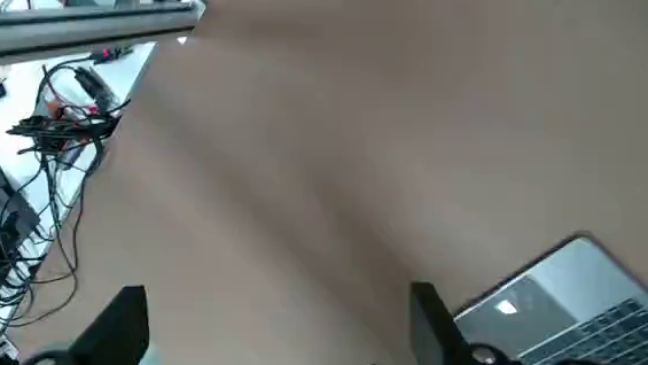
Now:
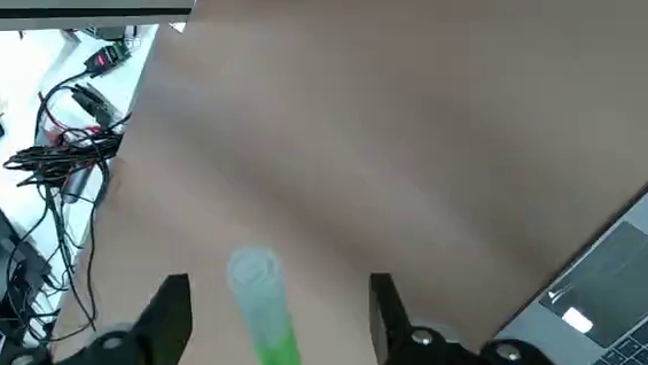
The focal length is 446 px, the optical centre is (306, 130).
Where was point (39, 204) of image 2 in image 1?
[34, 163]
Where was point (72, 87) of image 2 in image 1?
[75, 69]
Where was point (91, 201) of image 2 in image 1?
[83, 170]
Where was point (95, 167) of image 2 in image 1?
[90, 143]
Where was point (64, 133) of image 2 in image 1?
[65, 108]
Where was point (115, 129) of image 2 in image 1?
[112, 113]
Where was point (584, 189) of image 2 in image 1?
[504, 242]
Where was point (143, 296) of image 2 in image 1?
[123, 259]
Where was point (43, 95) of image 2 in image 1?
[46, 69]
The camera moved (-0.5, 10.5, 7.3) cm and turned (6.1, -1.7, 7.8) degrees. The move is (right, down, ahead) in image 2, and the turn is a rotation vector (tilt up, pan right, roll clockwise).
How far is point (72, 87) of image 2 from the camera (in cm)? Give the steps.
Same point in image 1: (75, 69)
Lens distortion: small
Corrected for the turn = (75, 69) rotated by (-6.1, 1.7, -7.8) degrees = (90, 148)
Disparity in y = 148 - 87 = 61 px
Pixels from centre = 148 - 130 = 18 px
Depth = (focal length × move down - pixels from centre × move ahead) / disparity = (446 × 10.5 - 18 × 7.3) / 61 = (4683 - 131.4) / 61 = 4551.6 / 61 = 74.6 cm
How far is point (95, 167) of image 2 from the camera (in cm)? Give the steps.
Same point in image 1: (90, 143)
Lens distortion: small
Corrected for the turn = (90, 143) rotated by (-6.1, 1.7, -7.8) degrees = (111, 219)
Disparity in y = 219 - 167 = 52 px
Pixels from centre = 219 - 130 = 89 px
Depth = (focal length × move down - pixels from centre × move ahead) / disparity = (446 × 10.5 - 89 × 7.3) / 52 = (4683 - 649.7) / 52 = 4033.3 / 52 = 77.6 cm
